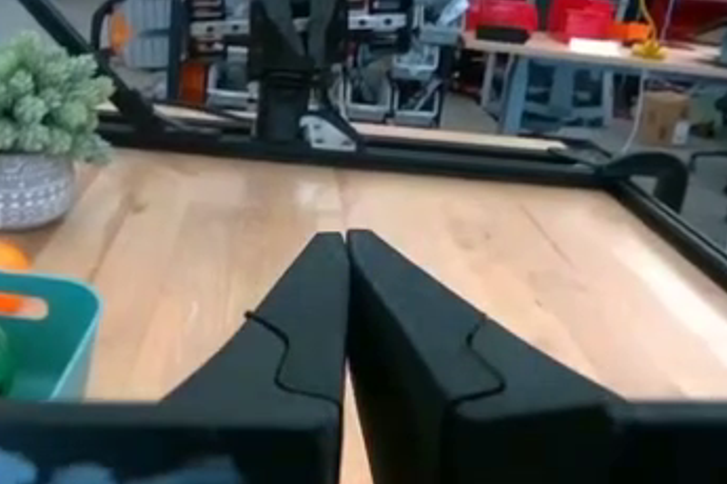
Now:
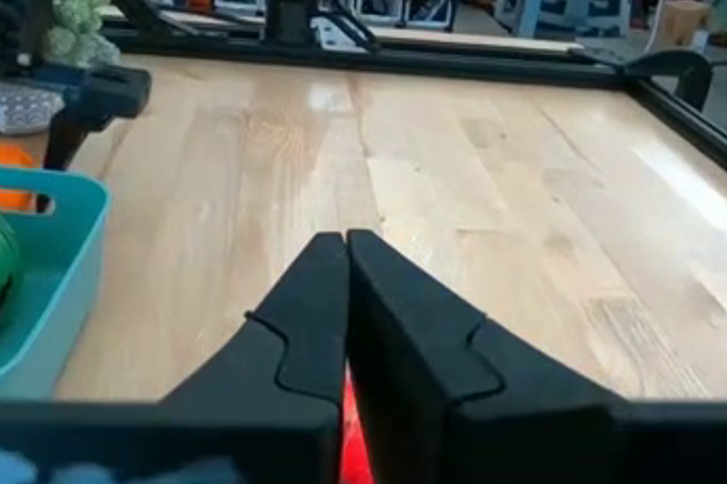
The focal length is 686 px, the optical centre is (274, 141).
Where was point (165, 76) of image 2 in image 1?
[158, 172]
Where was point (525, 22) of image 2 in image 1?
[511, 111]
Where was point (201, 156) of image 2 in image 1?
[191, 255]
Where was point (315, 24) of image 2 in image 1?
[304, 122]
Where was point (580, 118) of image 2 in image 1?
[562, 219]
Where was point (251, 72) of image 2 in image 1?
[242, 168]
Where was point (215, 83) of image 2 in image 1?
[207, 179]
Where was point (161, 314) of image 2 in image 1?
hidden
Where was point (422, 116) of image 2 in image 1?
[408, 215]
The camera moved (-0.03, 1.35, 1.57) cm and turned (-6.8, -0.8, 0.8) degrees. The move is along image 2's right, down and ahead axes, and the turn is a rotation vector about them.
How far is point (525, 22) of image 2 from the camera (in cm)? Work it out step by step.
In image 1: (511, 111)
Lens distortion: small
With the camera's turn undone = (511, 111) rotated by (6.8, 0.8, -0.8) degrees = (524, 25)
Disparity in y = 25 − 22 = 3 px, too small to triangulate
Depth ≈ 251.6 cm
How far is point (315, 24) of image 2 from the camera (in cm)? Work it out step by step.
In image 1: (304, 122)
Lens distortion: small
With the camera's turn undone = (304, 122) rotated by (6.8, 0.8, -0.8) degrees = (313, 39)
Disparity in y = 39 − 24 = 15 px
Pixels from centre = 39 − 141 = -102 px
Depth = (focal length × move down − pixels from centre × move ahead) / disparity = (686 × 1.35 − (-102) × 1.57) / 15 = (926.1 − (-160.14)) / 15 = 1086.24 / 15 = 72.4 cm
